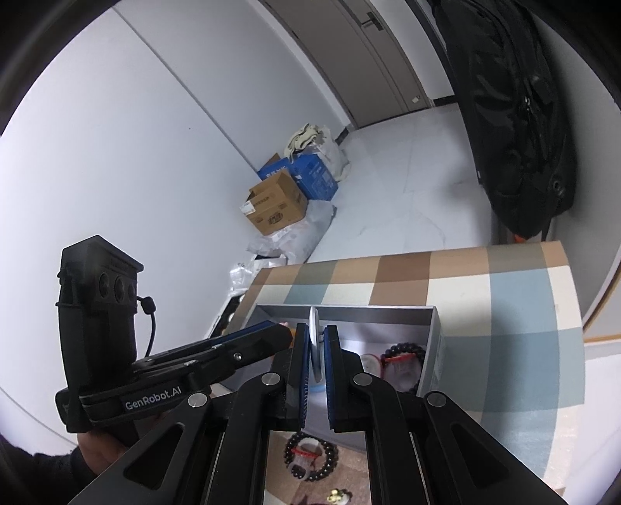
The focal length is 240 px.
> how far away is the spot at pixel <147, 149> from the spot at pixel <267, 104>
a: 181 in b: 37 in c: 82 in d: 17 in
b
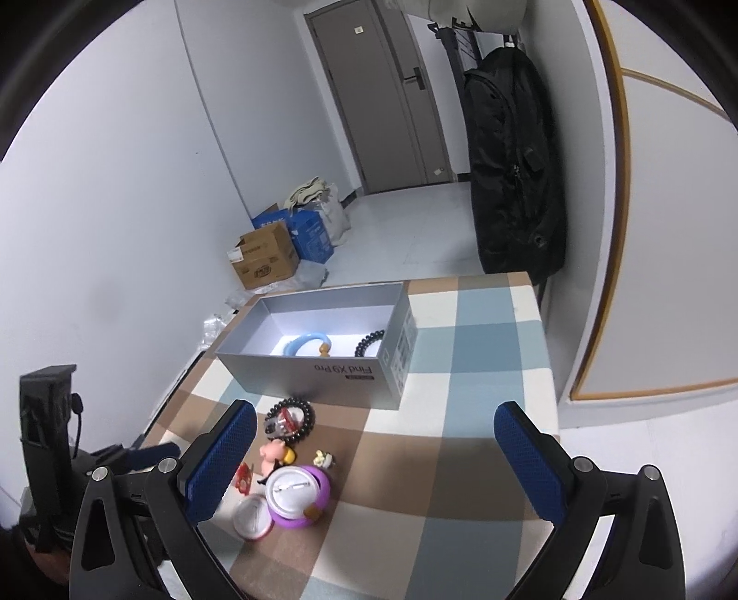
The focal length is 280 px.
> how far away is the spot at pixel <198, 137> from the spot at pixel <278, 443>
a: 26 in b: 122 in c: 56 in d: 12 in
c
